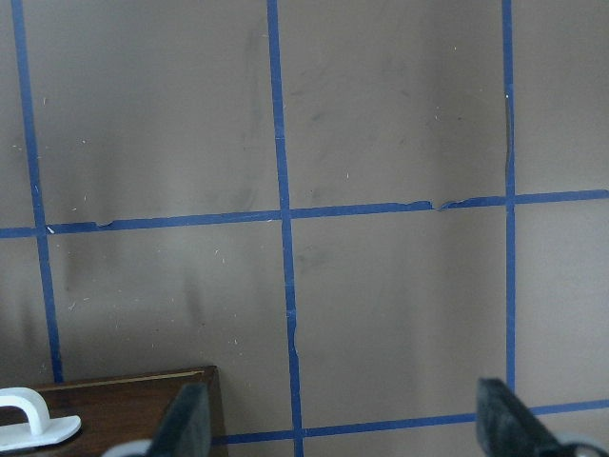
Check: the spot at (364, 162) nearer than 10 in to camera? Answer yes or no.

no

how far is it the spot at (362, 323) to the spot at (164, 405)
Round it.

8 in or so.

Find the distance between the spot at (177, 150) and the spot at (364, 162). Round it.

7 in

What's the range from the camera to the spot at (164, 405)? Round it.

16 in from the camera.

